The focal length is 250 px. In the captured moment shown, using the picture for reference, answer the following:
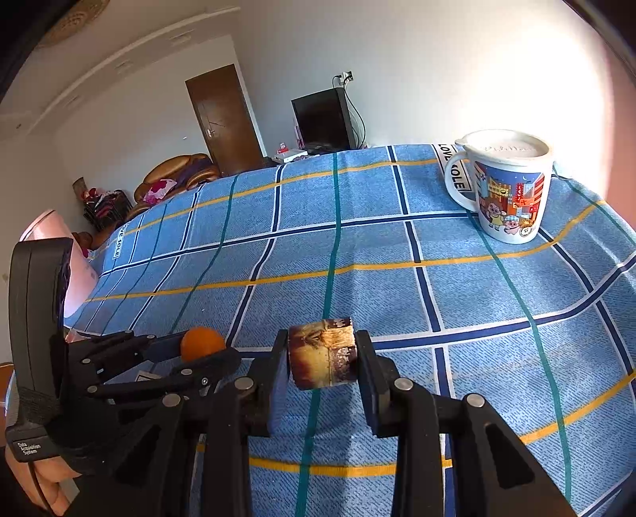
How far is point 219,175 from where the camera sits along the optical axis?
3.01 meters

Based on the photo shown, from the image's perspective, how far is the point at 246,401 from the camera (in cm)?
7.1

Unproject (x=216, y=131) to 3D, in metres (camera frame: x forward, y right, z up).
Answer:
(3.415, -1.800, 2.451)

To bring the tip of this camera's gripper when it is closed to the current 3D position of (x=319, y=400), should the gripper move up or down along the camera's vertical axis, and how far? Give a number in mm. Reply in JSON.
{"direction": "down", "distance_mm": 39}

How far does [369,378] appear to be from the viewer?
81 mm

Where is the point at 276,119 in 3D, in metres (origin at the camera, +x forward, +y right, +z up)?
(2.759, -0.600, 2.073)

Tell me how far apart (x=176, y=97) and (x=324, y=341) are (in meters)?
4.59

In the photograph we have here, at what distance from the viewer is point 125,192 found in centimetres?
301.5

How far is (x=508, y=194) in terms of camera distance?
6.21 inches

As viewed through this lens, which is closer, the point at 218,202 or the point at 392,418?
the point at 392,418

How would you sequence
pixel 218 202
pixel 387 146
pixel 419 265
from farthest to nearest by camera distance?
pixel 218 202
pixel 387 146
pixel 419 265

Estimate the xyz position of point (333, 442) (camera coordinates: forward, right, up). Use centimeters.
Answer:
(10.8, 0.7, -8.9)

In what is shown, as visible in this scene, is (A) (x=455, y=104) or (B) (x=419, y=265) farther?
(A) (x=455, y=104)

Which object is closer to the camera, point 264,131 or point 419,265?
point 419,265

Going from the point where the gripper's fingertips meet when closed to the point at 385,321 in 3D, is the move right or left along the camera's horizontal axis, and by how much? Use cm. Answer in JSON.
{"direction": "right", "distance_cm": 4.3}

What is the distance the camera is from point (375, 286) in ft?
0.62

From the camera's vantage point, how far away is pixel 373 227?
0.846ft

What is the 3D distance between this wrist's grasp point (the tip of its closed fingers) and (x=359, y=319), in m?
0.05

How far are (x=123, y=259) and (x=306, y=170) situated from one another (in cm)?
39.7

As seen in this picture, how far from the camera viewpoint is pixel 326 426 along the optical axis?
0.384ft

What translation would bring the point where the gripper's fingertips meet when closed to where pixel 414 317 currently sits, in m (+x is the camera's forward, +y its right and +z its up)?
(0.030, 0.064, 0.006)

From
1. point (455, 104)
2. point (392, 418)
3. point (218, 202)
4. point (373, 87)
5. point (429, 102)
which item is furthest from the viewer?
point (373, 87)

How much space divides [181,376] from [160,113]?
452.5cm

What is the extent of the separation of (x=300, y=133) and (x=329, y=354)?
92.63 inches

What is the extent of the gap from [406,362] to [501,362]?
0.07 m

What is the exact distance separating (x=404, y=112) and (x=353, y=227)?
1176 millimetres

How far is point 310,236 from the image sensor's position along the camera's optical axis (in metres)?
0.27
